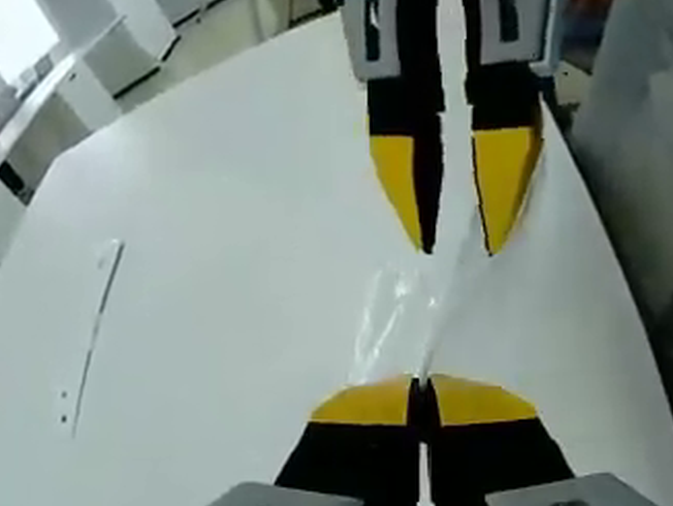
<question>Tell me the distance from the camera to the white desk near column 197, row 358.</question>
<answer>40.3 cm</answer>
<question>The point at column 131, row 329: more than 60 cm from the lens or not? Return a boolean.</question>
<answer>false</answer>
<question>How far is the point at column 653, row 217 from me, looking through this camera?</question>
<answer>25.0 cm</answer>
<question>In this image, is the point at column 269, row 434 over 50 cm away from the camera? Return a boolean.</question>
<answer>false</answer>
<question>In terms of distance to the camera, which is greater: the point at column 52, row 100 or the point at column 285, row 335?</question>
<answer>the point at column 52, row 100</answer>
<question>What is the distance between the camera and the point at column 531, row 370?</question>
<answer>25.9 cm</answer>
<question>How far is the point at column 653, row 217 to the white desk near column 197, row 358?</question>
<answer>40.8 cm</answer>
